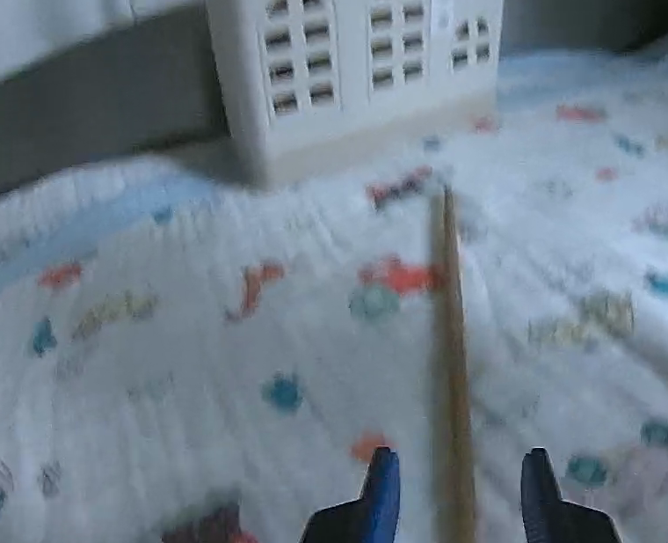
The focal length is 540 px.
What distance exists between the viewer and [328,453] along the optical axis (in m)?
0.179

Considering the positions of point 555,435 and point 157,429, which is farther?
point 157,429

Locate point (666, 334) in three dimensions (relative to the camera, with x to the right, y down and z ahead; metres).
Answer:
(0.134, 0.024, 0.189)

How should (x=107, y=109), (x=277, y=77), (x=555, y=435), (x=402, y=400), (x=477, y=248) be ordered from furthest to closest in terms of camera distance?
(x=107, y=109)
(x=277, y=77)
(x=477, y=248)
(x=402, y=400)
(x=555, y=435)

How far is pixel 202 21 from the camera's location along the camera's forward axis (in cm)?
34.5

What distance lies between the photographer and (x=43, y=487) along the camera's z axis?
18.5 centimetres

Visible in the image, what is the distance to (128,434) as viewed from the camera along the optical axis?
0.654ft

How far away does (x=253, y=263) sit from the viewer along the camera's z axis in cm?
27.2

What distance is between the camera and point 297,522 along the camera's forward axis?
160 mm

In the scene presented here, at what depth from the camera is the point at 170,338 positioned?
23.8 cm

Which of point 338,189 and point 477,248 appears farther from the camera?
point 338,189

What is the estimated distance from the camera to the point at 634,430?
161 millimetres

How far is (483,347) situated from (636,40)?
0.496 meters

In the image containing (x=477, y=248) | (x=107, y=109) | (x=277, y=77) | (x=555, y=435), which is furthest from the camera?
(x=107, y=109)

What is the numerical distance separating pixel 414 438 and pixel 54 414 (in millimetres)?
159

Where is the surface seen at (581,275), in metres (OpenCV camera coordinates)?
(0.110, 0.000, 0.225)

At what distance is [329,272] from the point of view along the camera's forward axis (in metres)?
0.256

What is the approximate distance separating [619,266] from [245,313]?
173 millimetres

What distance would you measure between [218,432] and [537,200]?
202 mm

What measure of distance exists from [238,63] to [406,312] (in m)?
0.165

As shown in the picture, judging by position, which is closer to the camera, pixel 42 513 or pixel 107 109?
pixel 42 513

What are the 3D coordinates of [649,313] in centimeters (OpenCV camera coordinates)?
(13.2, 1.6, 20.0)

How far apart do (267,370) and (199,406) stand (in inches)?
1.24
